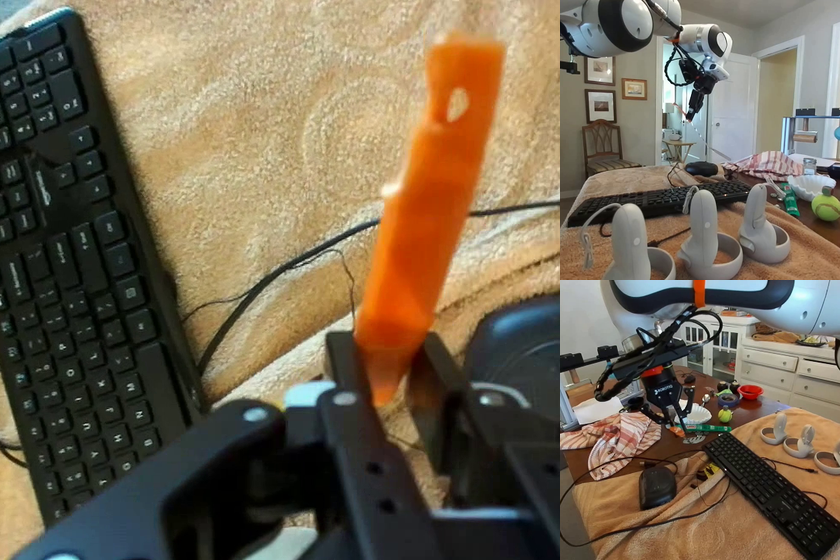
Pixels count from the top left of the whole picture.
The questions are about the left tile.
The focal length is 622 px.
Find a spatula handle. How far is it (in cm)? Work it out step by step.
Pixel: (427, 211)
Edges: (383, 208), (462, 231)
Span in pixels = √((462 − 383)² + (231 − 208)²) = 82 px
Real span ≈ 1.7 cm
Distance from the camera = focal length × real span ÷ span in pixels = 622 × 1.7 ÷ 82 = 12.9 cm
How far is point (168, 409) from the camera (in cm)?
40.1
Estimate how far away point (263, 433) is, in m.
0.116
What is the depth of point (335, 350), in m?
0.153
